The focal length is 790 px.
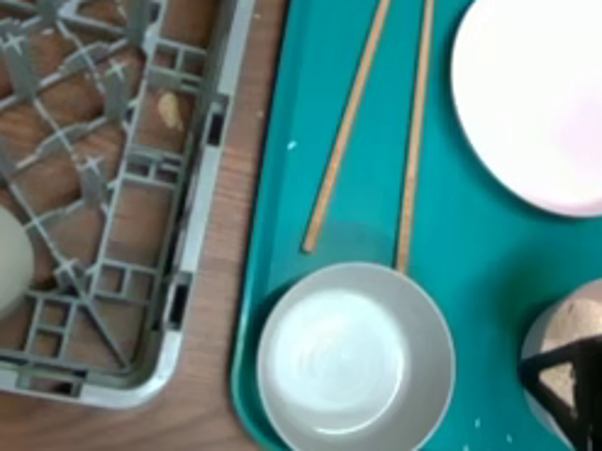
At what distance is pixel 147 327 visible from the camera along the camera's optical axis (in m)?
0.466

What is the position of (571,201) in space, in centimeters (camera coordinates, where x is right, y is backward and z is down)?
(19.4, -55.7, -1.8)

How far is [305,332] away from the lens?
0.500 metres

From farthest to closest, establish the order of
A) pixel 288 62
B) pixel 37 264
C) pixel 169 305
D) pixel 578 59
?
pixel 578 59 > pixel 288 62 > pixel 37 264 > pixel 169 305

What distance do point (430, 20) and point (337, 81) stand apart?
0.283ft

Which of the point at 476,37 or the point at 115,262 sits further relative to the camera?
the point at 476,37

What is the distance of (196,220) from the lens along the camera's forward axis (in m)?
0.402

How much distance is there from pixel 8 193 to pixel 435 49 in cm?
30.0

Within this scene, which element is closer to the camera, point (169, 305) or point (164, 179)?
point (169, 305)

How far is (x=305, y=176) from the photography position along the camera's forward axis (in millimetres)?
524

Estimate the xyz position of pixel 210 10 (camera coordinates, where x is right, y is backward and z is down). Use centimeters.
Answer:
(-5.9, -51.9, -14.1)

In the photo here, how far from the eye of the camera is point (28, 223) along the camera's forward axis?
1.547 feet

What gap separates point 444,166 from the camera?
0.548 m

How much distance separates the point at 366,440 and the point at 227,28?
25.9 cm

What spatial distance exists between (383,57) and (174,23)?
14.5 centimetres

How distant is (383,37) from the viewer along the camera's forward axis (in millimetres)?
552

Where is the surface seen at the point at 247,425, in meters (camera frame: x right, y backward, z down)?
(-0.032, -0.485, 0.120)

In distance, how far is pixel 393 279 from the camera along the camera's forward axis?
1.588 feet

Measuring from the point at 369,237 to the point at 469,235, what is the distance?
0.239 ft

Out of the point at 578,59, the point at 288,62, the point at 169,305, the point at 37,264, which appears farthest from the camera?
the point at 578,59

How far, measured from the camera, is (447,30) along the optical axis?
0.564 m

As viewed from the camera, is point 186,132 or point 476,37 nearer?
point 186,132

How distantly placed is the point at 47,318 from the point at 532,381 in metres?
0.283
